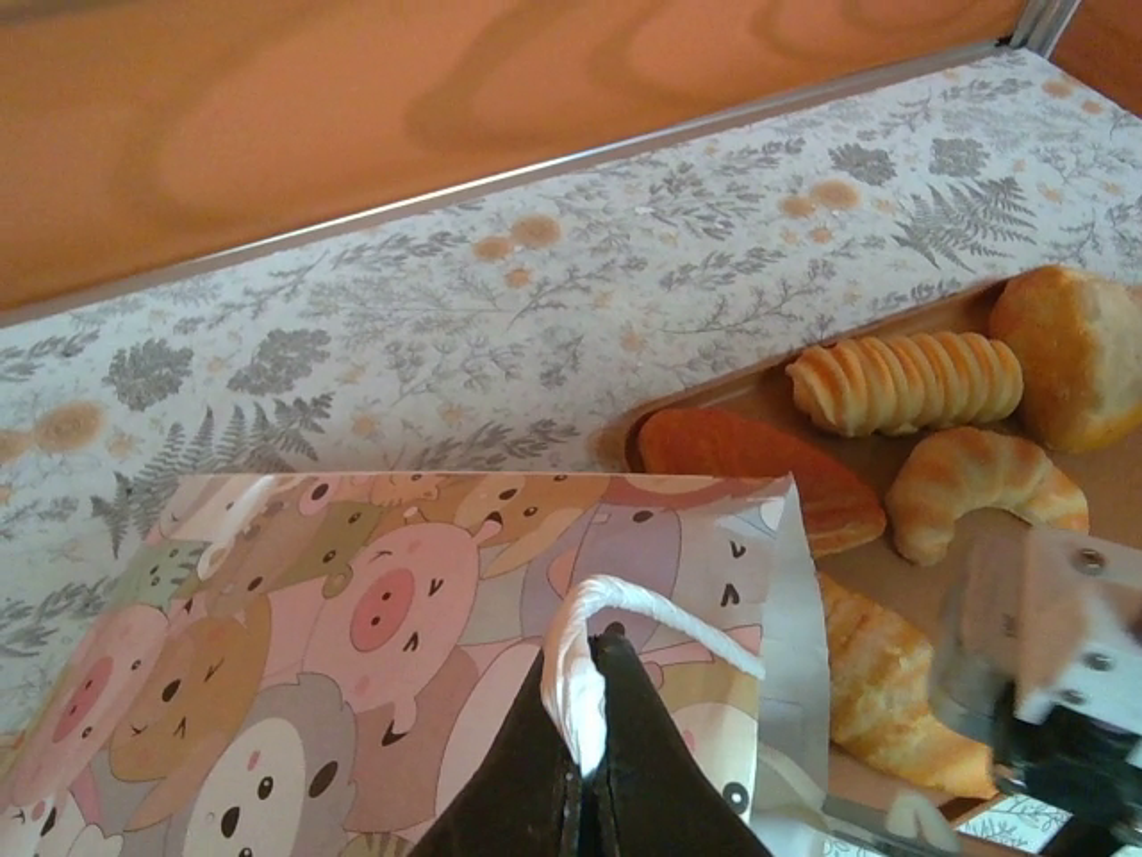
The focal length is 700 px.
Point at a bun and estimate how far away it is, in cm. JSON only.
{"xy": [1075, 357], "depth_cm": 42.4}
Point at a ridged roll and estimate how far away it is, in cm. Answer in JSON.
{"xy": [910, 379], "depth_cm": 42.5}
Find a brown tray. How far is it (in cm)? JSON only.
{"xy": [714, 399], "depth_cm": 46.6}
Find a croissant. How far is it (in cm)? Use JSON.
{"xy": [982, 491], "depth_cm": 39.3}
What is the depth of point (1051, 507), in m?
0.40
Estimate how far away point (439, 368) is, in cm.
48.3
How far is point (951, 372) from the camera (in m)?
0.43
